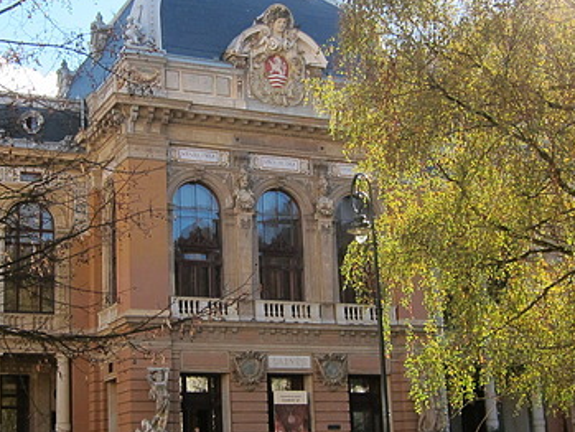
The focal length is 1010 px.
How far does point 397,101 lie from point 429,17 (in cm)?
131

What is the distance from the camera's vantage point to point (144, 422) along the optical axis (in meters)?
33.8

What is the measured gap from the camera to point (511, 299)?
1579 centimetres

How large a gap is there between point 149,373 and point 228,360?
3.17 meters

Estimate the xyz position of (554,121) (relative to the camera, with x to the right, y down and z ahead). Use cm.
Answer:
(340, -121, 1314)

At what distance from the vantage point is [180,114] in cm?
3725

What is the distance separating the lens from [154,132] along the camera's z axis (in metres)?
36.8

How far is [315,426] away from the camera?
123ft

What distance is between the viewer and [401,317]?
3996cm

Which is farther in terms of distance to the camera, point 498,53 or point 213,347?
point 213,347

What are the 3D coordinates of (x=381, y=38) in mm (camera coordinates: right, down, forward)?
(1440, -2734, 15746)

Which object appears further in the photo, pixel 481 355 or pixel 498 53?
pixel 481 355

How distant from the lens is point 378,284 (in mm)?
20705

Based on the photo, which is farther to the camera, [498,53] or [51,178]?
[498,53]

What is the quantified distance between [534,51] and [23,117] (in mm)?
8727

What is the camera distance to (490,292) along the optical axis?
16.4m

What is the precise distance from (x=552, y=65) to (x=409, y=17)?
246 centimetres

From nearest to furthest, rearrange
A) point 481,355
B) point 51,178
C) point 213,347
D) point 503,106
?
point 51,178
point 503,106
point 481,355
point 213,347

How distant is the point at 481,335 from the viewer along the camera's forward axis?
15.7 meters

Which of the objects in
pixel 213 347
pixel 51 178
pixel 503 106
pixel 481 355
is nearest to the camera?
pixel 51 178

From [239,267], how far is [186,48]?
8734 millimetres

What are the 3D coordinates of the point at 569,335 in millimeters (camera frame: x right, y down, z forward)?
(3870, 1648, 14114)

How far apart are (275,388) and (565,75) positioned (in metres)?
25.9
